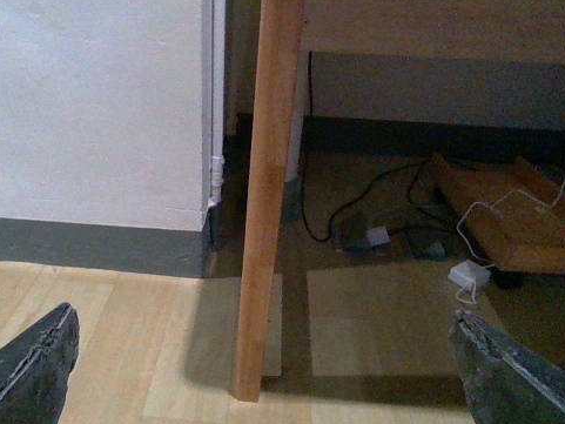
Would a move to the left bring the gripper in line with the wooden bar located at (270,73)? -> No.
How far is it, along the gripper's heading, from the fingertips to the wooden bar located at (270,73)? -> 35.9 centimeters.
